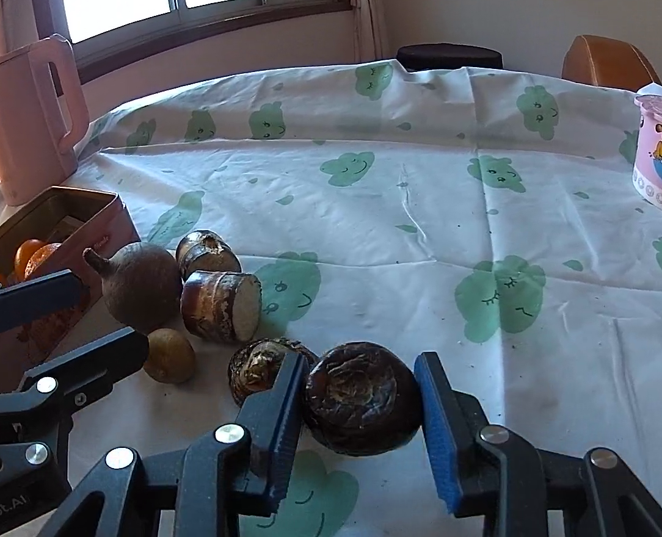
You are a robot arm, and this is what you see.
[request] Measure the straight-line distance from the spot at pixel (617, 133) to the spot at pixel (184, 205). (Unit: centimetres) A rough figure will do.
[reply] I'd say 42 cm.
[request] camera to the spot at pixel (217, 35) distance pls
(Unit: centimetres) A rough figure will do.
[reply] It's roughly 131 cm from the lens.
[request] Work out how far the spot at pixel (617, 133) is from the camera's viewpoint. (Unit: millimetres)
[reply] Estimated at 282 mm.
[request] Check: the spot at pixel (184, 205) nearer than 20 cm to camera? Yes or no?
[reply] no
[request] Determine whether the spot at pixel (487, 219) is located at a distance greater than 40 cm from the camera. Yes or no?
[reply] no
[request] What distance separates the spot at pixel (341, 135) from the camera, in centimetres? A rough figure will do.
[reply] It's 36 cm away.
